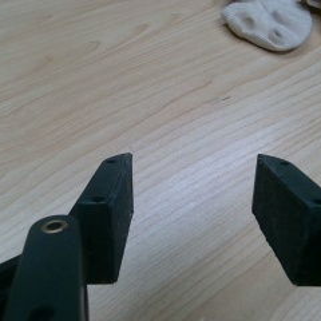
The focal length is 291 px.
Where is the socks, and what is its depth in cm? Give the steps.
Location: (270, 23)
Edges: (227, 26), (310, 26)
Size in pixels = 310 - 227 = 83 px
Physical size: about 7.1 cm
Distance = focal length * physical size / size in pixels = 291 * 7.1 / 83 = 24.9 cm
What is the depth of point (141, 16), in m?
0.275
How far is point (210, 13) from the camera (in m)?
0.281
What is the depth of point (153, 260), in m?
0.144
